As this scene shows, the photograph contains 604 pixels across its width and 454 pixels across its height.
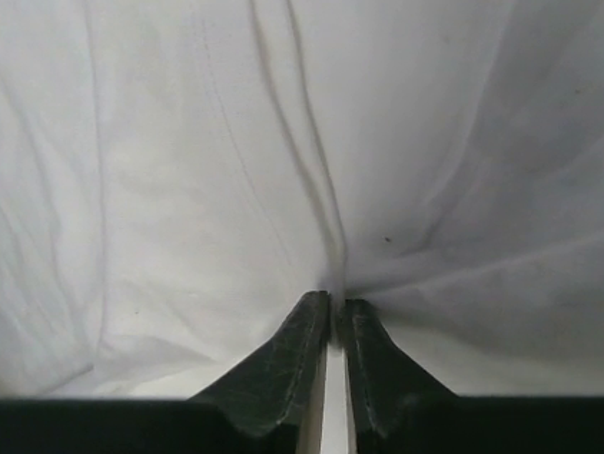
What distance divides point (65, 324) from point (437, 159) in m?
0.24

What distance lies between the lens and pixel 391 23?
0.11 m

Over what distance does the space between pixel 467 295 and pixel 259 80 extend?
70 mm

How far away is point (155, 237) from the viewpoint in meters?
0.17

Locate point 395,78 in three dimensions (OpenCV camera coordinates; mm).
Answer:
(19, -30, 114)

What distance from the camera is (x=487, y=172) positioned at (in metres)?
0.11

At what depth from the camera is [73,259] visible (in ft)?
0.82

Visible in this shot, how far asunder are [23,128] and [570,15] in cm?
20.3

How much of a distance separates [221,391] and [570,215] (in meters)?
0.07

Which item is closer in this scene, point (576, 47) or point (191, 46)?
point (576, 47)

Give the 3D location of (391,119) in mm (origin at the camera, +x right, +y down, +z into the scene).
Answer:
(19, -23, 118)

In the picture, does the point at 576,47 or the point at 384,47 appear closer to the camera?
the point at 576,47

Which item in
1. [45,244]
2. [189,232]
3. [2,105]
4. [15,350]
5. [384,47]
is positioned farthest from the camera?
[15,350]

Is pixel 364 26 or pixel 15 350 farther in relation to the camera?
pixel 15 350

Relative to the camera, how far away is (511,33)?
0.10 m

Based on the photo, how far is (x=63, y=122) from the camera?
206 millimetres

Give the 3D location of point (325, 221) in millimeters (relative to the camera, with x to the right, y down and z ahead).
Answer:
(6, -1, 141)

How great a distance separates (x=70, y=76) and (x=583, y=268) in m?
0.17

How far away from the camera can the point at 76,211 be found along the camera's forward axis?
0.23 metres

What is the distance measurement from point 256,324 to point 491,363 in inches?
2.76

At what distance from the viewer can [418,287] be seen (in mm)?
132

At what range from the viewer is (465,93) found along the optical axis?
10.7 centimetres

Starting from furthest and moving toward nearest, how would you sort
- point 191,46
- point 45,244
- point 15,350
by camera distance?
point 15,350
point 45,244
point 191,46
